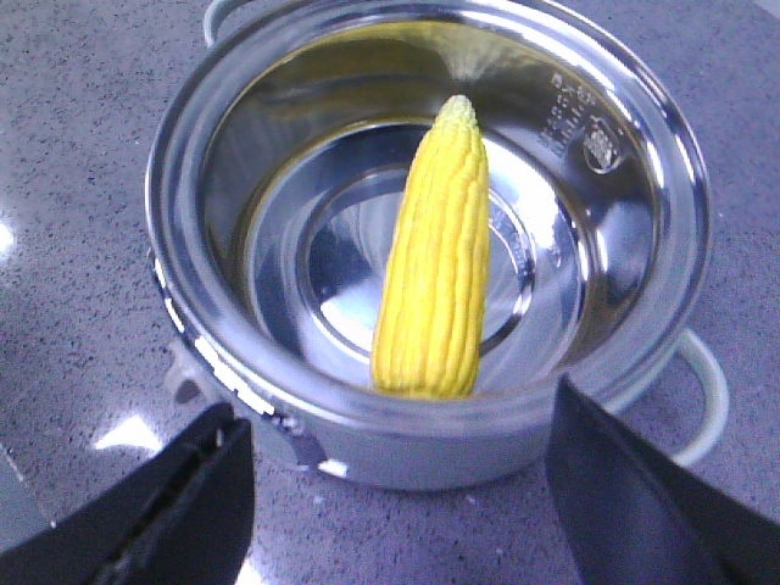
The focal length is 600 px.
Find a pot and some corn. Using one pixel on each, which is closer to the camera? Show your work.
Pot: pixel (288, 139), depth ≈ 32.5 cm
Corn: pixel (432, 311), depth ≈ 26.3 cm
Comparison: 26.3 < 32.5
Answer: corn
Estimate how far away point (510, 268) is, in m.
0.343
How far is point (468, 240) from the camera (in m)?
0.283
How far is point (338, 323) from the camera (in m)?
0.331
